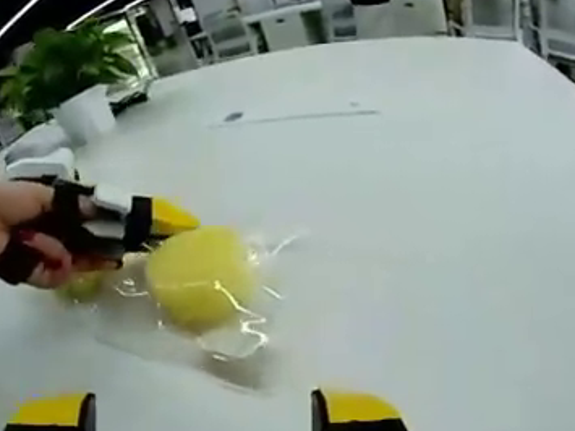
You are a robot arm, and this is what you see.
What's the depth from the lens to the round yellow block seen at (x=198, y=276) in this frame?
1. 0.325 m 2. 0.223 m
2.
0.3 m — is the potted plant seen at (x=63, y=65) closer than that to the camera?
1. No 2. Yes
1.
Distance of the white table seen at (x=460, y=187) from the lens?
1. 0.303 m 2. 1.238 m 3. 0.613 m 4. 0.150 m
1.
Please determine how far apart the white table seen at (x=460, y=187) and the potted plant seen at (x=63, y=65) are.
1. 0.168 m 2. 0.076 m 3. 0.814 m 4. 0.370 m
3.
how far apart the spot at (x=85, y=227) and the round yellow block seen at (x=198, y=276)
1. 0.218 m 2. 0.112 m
2.
